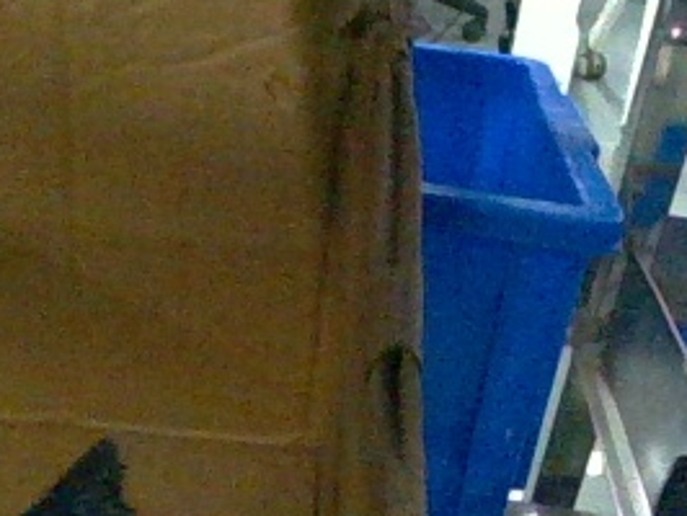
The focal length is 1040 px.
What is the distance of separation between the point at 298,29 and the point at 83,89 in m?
0.072

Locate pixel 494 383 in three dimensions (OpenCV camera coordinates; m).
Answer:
(0.067, 0.056, 0.467)

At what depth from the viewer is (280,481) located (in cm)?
39.8

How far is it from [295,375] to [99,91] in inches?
5.17

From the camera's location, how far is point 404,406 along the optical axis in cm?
20.2

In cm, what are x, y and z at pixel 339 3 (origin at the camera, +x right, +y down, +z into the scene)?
(-0.1, -7.6, 30.9)

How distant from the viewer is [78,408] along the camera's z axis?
0.383 metres

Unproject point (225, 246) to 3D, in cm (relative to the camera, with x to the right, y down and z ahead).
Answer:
(-4.1, -0.4, 35.7)

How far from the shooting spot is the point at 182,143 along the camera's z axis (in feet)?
1.117

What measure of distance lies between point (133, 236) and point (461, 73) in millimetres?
409

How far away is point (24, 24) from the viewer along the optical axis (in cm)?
32.1

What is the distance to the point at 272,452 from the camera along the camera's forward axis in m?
0.405

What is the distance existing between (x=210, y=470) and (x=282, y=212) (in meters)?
0.107

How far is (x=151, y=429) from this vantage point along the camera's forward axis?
1.278ft

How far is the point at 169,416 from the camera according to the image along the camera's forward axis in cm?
39.5

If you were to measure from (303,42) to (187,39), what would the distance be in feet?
0.123

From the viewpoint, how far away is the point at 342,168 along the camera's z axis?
0.331 metres
